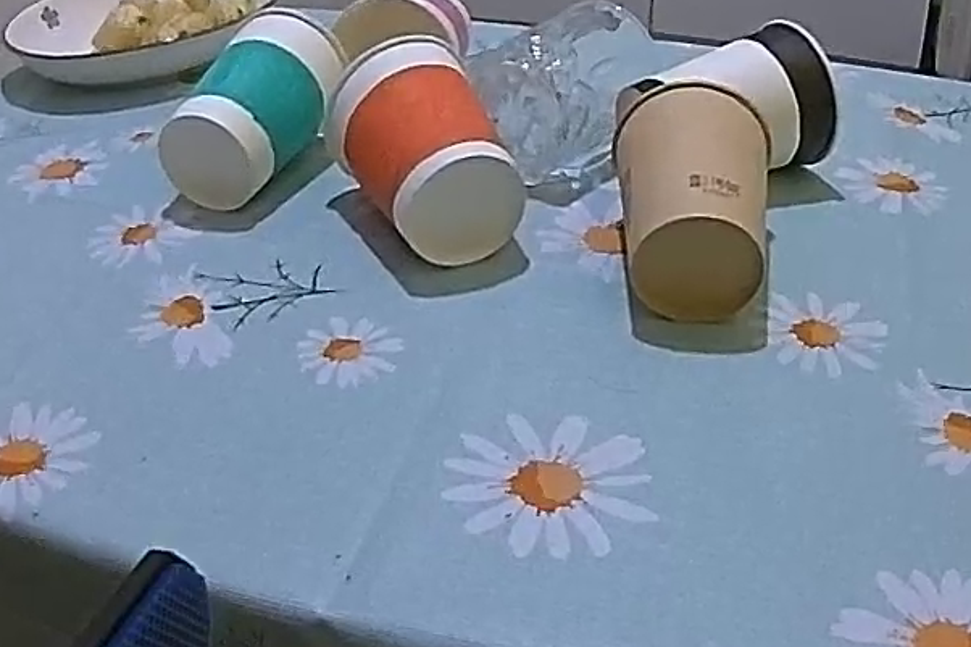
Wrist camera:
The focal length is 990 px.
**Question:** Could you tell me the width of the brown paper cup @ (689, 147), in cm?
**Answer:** About 5.4 cm, judging by the image.

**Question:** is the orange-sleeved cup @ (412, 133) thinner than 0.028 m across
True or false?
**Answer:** False.

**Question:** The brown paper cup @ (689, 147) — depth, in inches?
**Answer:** Approximately 15.3 in.

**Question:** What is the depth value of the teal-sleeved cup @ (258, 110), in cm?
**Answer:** Roughly 43.4 cm.

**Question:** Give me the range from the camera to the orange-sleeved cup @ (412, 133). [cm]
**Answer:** It's about 39.8 cm away.

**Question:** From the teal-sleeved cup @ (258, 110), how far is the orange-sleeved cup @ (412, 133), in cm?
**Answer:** About 9.0 cm.

